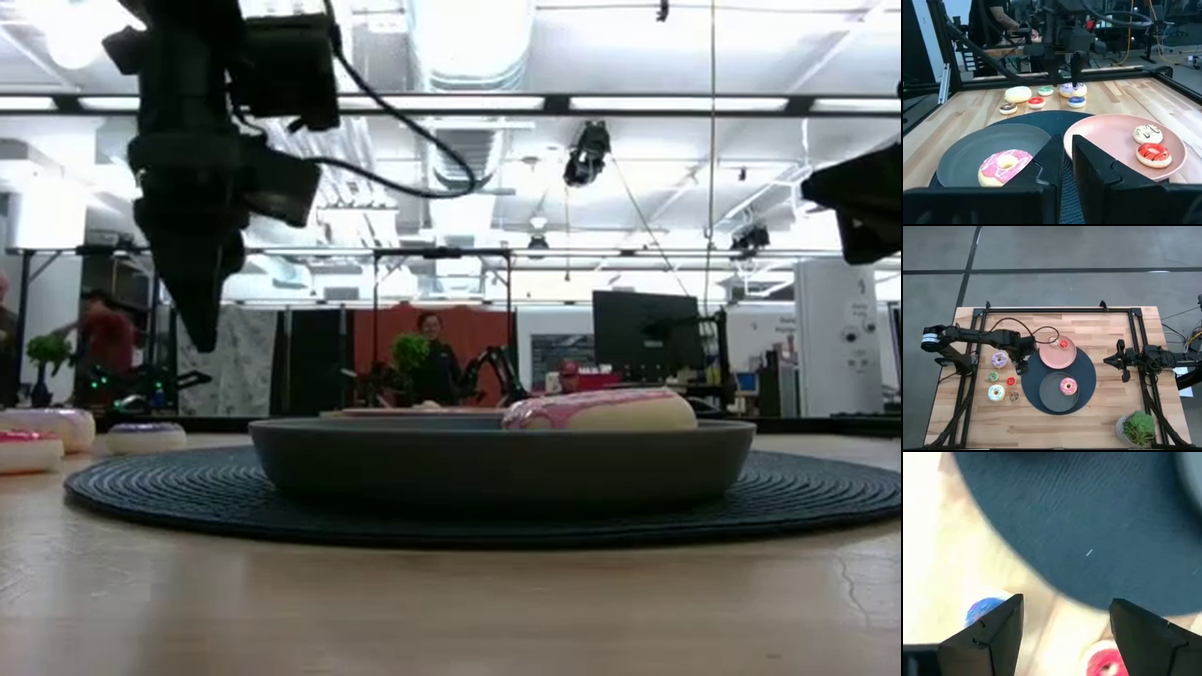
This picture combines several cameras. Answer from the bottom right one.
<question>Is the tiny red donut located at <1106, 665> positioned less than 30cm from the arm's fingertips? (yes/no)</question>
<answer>yes</answer>
